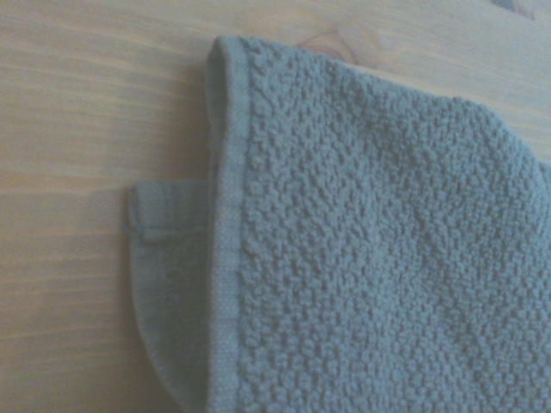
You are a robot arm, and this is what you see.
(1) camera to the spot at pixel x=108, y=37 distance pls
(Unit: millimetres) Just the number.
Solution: 151
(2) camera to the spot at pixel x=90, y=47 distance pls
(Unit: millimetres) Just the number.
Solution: 148
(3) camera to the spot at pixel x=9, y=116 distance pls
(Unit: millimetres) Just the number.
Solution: 134
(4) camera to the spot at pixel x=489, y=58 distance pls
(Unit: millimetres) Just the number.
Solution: 252
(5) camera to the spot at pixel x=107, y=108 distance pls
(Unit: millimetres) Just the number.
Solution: 148
